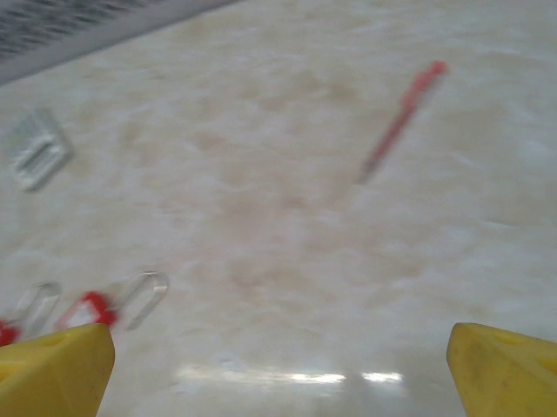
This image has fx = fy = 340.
Prompt: Left/right offset of the padlock at [96, 307] with respect to the end effector, in m?
Response: left by 0.176

Prompt: For this image, determine the depth of the padlock at [96, 307]. Report lengths in m. Just the number.
Response: 0.328

